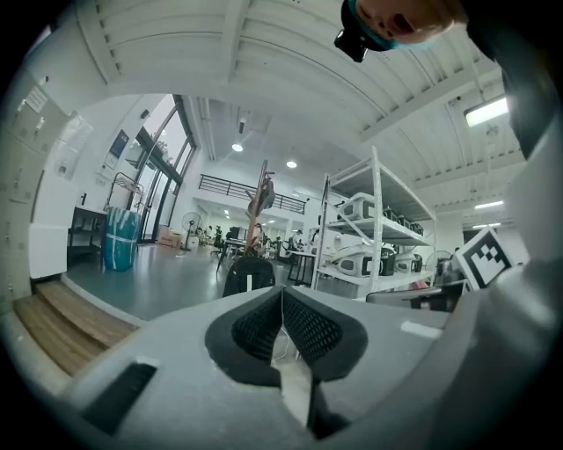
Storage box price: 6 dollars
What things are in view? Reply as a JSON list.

["gripper fingers", "pale blade-like object", "white shelving unit", "equipment on shelves", "black-and-white square marker", "blue wrapped cylindrical object", "cardboard box", "standing fan", "windows", "wooden steps", "railing", "ceiling lights", "lockers"]

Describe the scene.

A wide, fisheye view shows a large, bright indoor workspace with a white beamed ceiling and tall windows on the left. A white metal shelving unit holding equipment stands right of centre, with desks and a railed upper level further back. In the foreground, dark textured gripper fingers surround a pale, blade-like object.

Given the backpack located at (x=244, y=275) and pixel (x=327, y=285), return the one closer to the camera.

The backpack located at (x=244, y=275).

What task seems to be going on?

The gripper seems to be holding or handling a pale, blade-like object.

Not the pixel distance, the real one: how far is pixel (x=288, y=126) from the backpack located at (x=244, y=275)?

522 cm.

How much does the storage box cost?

6 dollars

